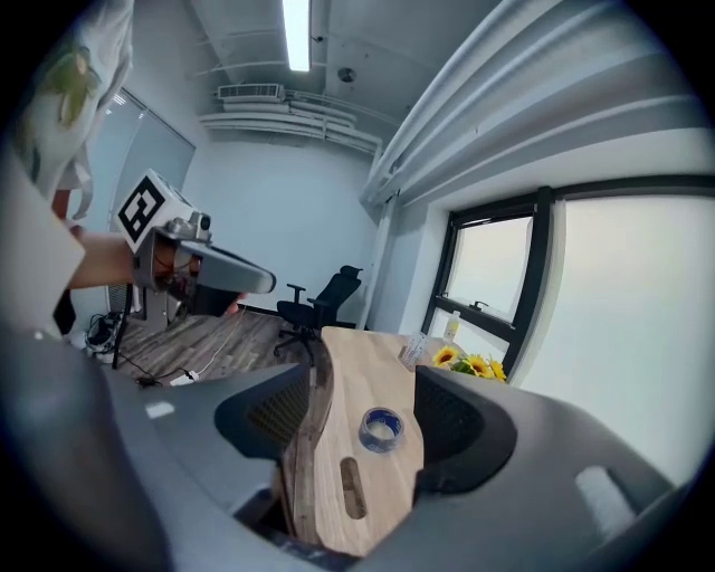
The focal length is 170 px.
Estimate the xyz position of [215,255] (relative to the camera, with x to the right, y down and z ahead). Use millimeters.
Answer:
(-128, -25, 122)

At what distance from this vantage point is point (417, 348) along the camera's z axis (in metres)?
0.609

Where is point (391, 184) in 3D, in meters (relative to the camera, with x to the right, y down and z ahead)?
(0.353, -1.053, 1.641)

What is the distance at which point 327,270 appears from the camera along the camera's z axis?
2500 mm

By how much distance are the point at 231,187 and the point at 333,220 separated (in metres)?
1.696

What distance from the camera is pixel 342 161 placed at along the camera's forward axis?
2.247 metres

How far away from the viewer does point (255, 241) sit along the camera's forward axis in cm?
222.3

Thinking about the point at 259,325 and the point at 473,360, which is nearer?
the point at 473,360

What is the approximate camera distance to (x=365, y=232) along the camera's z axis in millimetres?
2507

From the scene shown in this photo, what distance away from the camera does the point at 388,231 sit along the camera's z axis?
204.7 centimetres

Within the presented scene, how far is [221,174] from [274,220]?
1233mm

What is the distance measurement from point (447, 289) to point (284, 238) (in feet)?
7.269

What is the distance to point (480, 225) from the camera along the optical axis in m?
1.135

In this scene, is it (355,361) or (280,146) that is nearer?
(355,361)

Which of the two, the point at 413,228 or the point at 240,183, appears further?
the point at 240,183

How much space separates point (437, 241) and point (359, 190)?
153.1 cm

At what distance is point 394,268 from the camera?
1.994 m

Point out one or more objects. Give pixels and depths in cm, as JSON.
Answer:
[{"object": "tape", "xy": [381, 429], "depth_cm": 31.7}]
